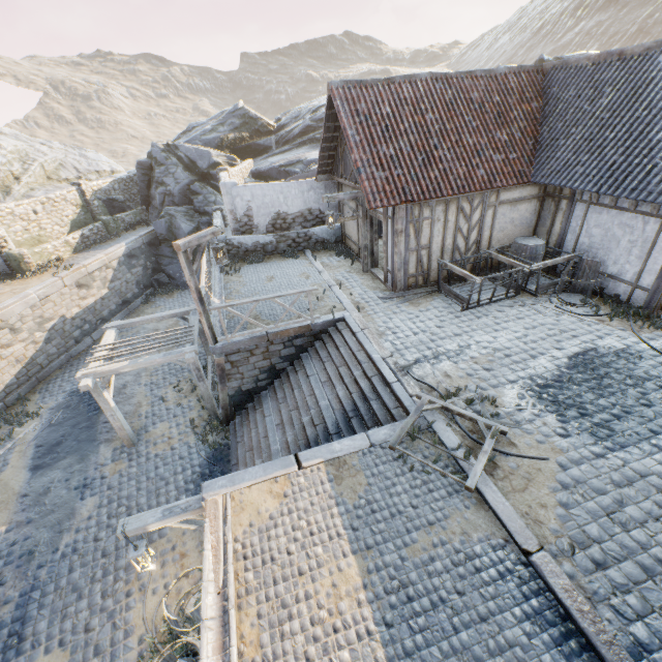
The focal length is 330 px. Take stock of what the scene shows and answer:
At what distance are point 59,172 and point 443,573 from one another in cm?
3323

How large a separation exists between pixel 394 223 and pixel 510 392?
578cm

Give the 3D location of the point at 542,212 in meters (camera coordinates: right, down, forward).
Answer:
(7.11, -3.98, 11.13)

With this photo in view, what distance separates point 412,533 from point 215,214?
19.0 metres

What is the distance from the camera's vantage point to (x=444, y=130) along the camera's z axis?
1024cm

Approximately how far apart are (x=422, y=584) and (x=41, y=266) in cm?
2074

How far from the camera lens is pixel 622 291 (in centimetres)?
930

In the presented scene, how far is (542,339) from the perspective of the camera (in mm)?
8383

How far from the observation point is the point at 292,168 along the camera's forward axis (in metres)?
21.7

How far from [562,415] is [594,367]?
6.29 ft

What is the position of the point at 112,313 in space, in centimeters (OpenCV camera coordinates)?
(-1194, -93, 1806)

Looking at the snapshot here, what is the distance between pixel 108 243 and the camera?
64.6 feet

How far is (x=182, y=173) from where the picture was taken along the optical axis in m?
21.4

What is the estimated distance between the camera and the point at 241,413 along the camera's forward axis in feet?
36.4

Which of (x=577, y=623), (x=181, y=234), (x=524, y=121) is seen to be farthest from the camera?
(x=181, y=234)

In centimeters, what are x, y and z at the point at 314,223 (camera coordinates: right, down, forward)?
(-75, -500, 1545)

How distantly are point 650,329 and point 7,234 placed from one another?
25329 mm

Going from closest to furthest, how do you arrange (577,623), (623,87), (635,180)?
(577,623)
(635,180)
(623,87)

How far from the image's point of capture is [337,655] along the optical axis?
12.6ft

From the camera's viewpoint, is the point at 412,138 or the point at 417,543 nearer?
the point at 417,543

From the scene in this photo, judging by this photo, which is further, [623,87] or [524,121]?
[524,121]

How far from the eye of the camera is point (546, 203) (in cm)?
1091
